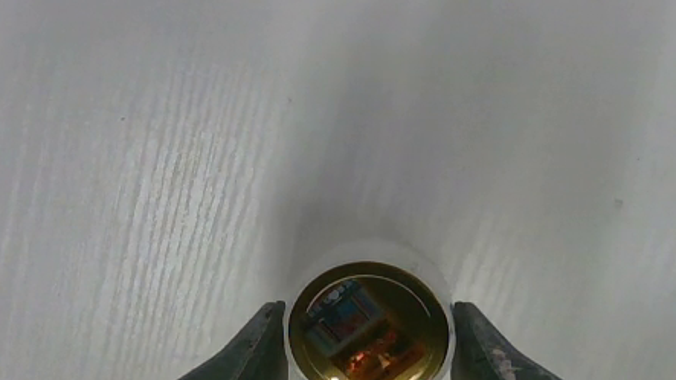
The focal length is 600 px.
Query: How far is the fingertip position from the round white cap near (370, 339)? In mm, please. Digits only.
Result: 15
